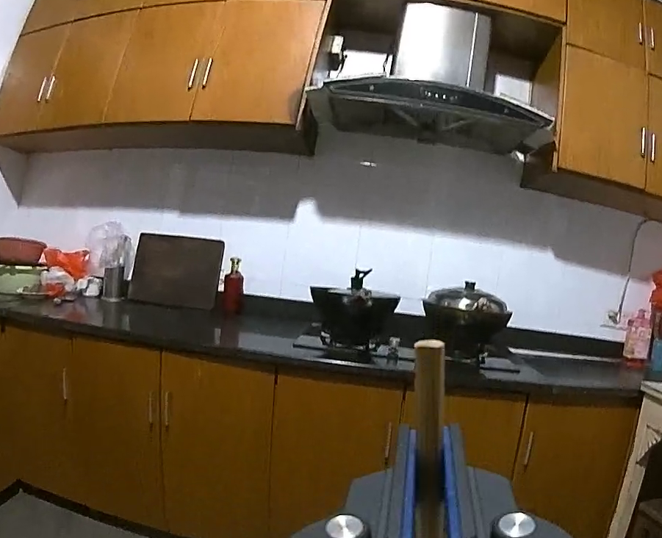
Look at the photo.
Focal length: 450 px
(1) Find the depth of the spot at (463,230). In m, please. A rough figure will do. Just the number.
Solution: 1.8
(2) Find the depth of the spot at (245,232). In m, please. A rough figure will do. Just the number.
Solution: 1.9
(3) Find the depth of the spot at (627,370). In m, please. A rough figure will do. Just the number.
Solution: 1.5
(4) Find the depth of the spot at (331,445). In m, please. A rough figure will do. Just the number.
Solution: 1.3
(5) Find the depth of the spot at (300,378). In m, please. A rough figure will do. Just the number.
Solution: 1.3
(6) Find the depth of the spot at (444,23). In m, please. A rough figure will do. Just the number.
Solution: 1.5
